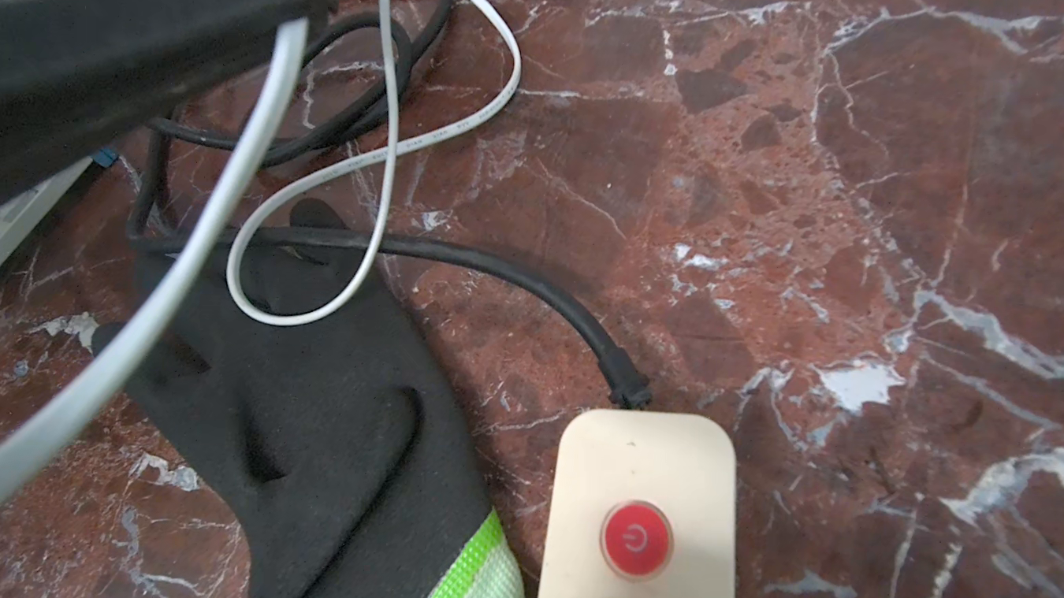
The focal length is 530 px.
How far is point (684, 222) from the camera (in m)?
0.198
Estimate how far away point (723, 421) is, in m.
0.164
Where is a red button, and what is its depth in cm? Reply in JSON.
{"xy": [638, 536], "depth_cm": 12.9}
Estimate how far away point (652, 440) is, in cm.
13.8
